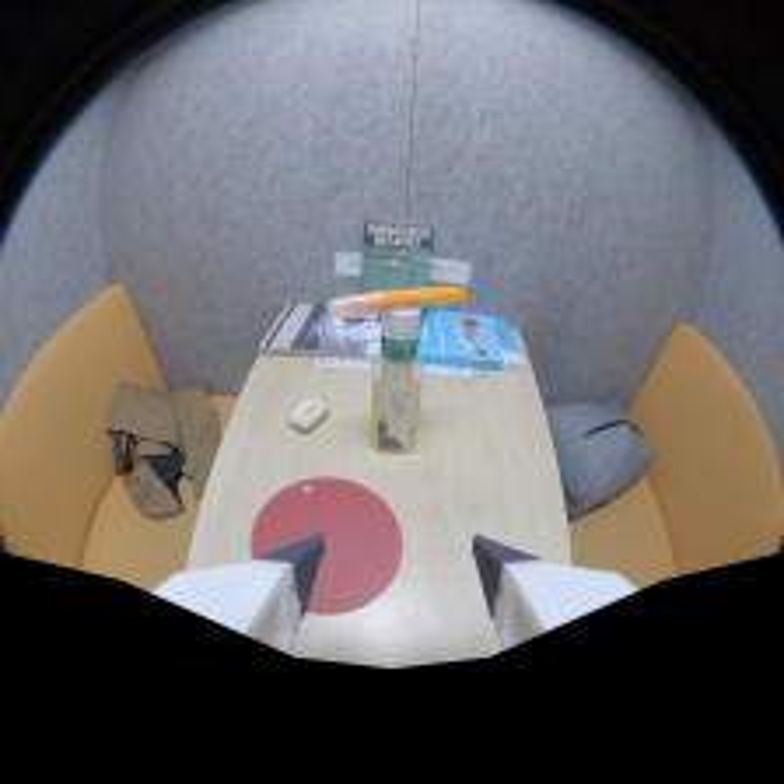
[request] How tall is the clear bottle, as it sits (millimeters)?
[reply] 199 mm.
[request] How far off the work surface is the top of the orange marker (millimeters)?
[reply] 222 mm.
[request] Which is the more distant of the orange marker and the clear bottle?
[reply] The clear bottle.
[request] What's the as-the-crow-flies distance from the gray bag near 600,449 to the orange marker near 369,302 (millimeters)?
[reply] 624 mm.
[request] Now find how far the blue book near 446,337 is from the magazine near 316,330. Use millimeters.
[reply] 264 mm.
